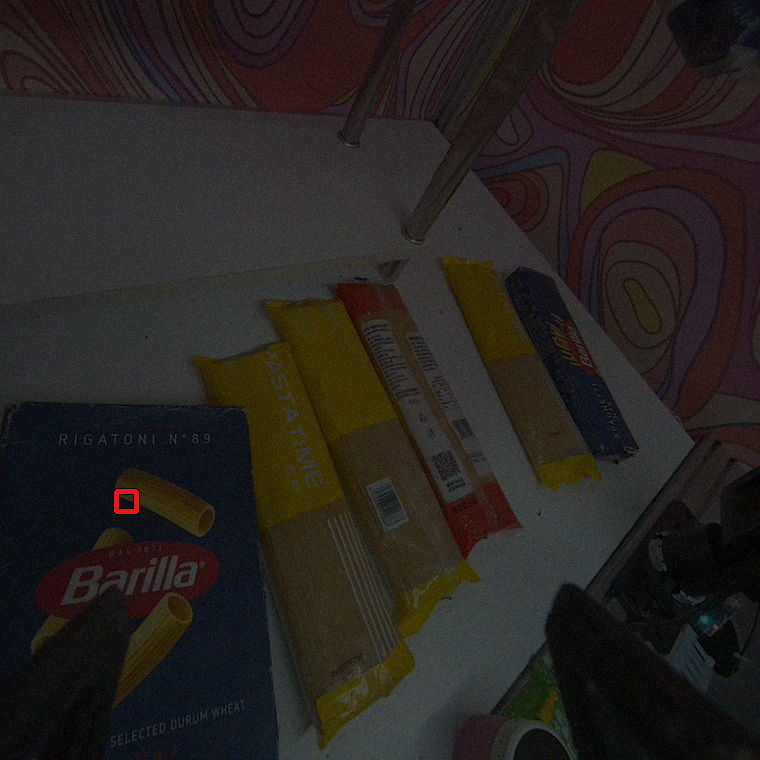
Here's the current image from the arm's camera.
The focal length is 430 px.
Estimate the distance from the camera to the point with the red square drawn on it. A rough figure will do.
248 mm
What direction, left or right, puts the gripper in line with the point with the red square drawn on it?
left
